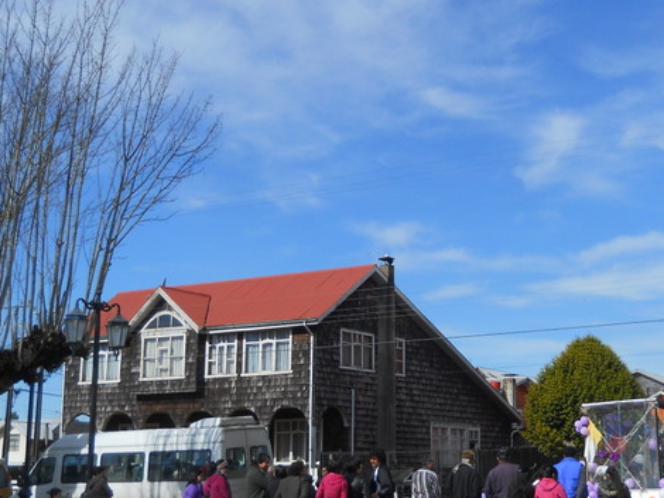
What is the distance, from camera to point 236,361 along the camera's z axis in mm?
42056

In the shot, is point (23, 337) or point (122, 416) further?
point (122, 416)

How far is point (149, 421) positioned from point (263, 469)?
26568mm

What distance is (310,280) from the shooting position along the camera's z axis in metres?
44.3

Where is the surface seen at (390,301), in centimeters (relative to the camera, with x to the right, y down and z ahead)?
(220, 196, 4183)

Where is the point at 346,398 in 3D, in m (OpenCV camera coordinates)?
(0.56, 5.55, 41.67)

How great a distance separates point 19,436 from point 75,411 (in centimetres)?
3423

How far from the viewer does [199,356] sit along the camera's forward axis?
4288cm

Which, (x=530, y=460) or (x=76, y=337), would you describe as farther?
(x=530, y=460)

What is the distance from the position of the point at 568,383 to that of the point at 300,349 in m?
10.0

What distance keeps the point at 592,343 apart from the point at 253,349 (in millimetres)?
12701

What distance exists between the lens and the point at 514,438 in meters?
51.4

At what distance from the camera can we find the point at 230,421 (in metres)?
26.0

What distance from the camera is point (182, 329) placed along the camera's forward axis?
43345mm

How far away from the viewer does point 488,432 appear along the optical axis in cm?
4910

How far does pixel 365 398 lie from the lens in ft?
140

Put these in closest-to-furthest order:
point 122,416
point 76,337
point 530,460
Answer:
1. point 76,337
2. point 530,460
3. point 122,416

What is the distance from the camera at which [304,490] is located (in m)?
16.1

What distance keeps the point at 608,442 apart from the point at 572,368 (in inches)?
734

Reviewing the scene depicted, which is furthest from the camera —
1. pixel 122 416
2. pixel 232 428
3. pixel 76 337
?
pixel 122 416

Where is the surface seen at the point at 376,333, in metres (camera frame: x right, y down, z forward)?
(1.74, 3.29, 43.43)

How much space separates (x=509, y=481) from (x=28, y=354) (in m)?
9.89
